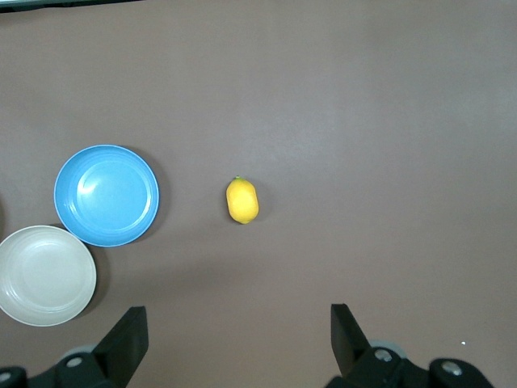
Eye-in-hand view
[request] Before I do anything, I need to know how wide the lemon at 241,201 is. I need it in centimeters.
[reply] around 5.8 centimeters
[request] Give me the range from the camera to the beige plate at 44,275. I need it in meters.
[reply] around 0.611 meters
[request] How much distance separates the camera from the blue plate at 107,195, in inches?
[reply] around 24.2 inches
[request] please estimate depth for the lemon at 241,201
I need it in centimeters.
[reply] around 58.5 centimeters
